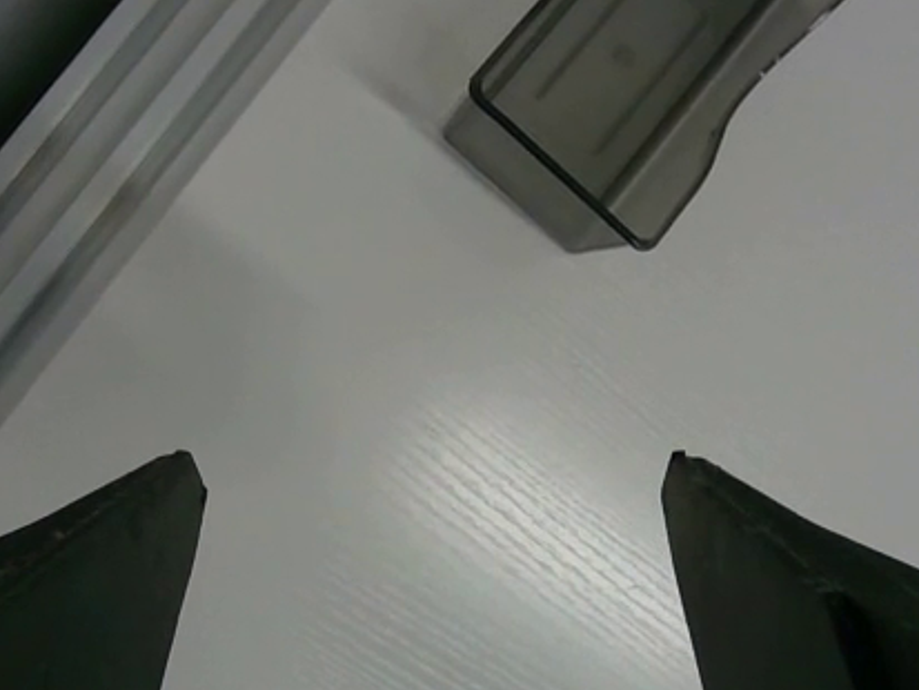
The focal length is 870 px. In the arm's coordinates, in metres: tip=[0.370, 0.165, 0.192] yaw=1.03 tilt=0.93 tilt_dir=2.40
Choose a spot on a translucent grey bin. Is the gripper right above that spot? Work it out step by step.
Translucent grey bin: at (599, 110)
Where the gripper would land: (324, 431)
Offset right in the image ≈ 0.108 m
Offset up in the image ≈ 0.125 m
Image right, in the arm's axes = (cos(yaw), sin(yaw)) = (cos(1.03), sin(1.03)) = (0.515, 0.857)
Image up, in the arm's axes = (-sin(yaw), cos(yaw)) = (-0.857, 0.515)
Move = offset right · image right + offset up · image up = 0.108 · (0.515, 0.857) + 0.125 · (-0.857, 0.515) = (-0.052, 0.157) m
Goal = tip + move = (0.370, 0.165) + (-0.052, 0.157) = (0.318, 0.322) m
Length of the move = √((-0.052)² + 0.157²) = 0.165 m
Lined up (within 0.02 m)? 0.165 ≥ 0.02, so no
